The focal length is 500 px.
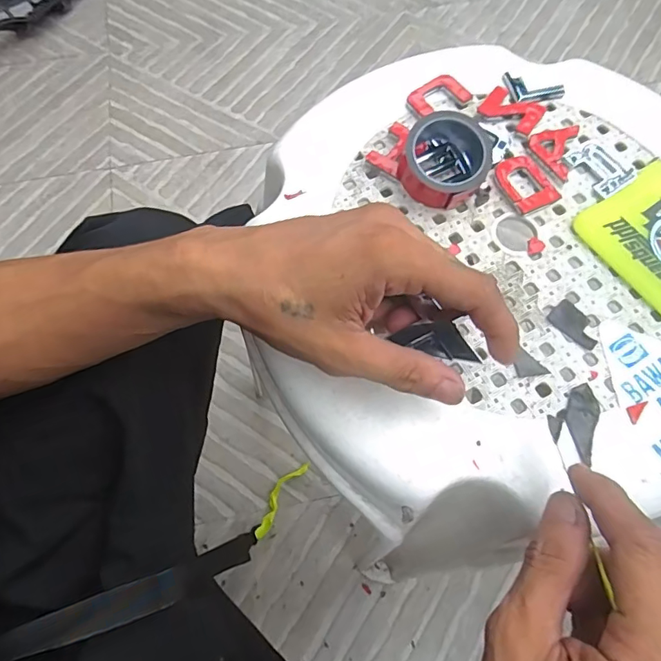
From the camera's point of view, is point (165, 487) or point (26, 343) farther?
point (165, 487)

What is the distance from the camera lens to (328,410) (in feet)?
0.825

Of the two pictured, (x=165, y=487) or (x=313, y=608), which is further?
(x=313, y=608)

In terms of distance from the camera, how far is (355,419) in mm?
248

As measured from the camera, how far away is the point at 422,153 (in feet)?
0.992

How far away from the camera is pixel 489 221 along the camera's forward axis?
0.292 meters

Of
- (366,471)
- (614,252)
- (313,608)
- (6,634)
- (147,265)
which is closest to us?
(147,265)

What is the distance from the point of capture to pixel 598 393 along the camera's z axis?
25.2cm

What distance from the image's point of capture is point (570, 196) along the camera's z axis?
297 millimetres

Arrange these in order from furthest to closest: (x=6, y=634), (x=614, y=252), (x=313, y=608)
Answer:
(x=313, y=608) > (x=6, y=634) > (x=614, y=252)

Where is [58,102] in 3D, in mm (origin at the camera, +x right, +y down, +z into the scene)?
(-496, -415, 903)

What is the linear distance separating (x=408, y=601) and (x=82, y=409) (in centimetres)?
47.0

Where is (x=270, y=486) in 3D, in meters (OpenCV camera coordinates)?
(-0.080, 0.205, 0.654)

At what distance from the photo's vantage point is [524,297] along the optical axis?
274mm

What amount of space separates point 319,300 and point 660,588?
0.156 metres

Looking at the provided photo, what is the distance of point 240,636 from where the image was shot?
1.269 ft

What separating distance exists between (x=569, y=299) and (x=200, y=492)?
53.3 centimetres

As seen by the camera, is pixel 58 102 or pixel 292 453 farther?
pixel 58 102

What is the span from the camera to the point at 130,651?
361 mm

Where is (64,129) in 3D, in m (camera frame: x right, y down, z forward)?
(-0.469, -0.355, 0.873)

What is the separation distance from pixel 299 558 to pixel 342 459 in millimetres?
434

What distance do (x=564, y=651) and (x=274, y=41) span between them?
3.467 feet

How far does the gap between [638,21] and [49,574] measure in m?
1.259
